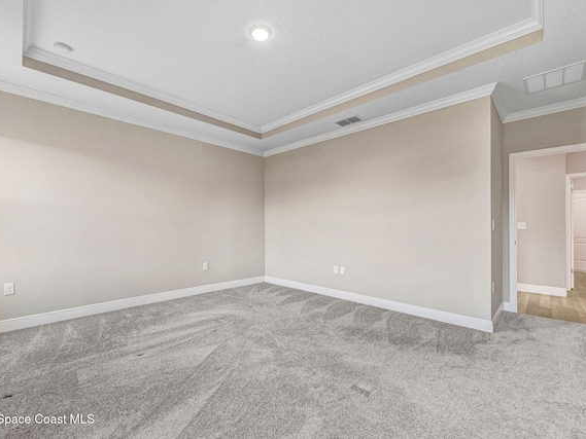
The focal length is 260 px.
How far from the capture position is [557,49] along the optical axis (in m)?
2.33

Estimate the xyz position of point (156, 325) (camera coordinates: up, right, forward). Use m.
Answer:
(-1.24, -1.61, 3.00)

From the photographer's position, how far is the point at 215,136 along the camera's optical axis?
4482 mm

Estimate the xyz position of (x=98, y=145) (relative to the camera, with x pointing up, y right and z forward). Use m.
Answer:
(0.98, -2.58, 3.37)

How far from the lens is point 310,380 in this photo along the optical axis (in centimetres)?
198

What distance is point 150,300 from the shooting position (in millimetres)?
3803

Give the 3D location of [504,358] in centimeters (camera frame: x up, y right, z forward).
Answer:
(-122, 185, 237)

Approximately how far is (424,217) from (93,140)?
4.42m

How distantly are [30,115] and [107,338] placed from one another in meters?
2.68

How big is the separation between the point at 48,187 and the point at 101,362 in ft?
7.24

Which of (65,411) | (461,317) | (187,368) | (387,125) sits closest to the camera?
(65,411)

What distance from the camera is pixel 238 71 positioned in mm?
2888

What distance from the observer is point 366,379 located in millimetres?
2009

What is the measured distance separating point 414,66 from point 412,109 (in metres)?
0.72

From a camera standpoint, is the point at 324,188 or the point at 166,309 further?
the point at 324,188

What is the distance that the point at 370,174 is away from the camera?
395 cm

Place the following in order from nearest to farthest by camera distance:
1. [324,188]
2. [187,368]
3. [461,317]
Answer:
[187,368]
[461,317]
[324,188]

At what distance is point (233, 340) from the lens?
2.63 metres

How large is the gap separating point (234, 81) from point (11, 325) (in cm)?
370

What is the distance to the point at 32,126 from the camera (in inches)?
115

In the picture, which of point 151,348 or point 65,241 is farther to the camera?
point 65,241

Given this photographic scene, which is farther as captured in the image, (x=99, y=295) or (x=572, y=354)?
(x=99, y=295)

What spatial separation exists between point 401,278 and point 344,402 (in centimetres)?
221
